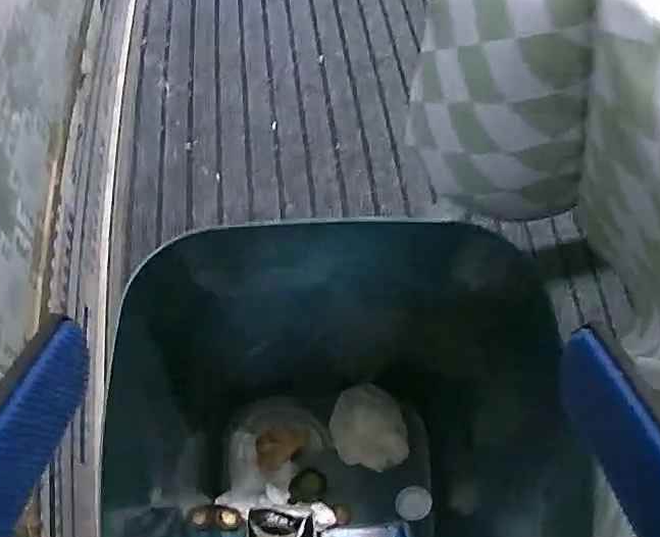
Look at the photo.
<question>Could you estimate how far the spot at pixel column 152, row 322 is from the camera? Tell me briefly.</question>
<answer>34.1 centimetres from the camera.</answer>
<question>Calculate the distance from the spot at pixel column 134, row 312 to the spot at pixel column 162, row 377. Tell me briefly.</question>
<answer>My estimate is 7.7 centimetres.</answer>
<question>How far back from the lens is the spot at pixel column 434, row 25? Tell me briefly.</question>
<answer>Looks like 32.7 centimetres.</answer>
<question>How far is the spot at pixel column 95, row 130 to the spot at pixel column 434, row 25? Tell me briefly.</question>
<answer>About 38.9 centimetres apart.</answer>
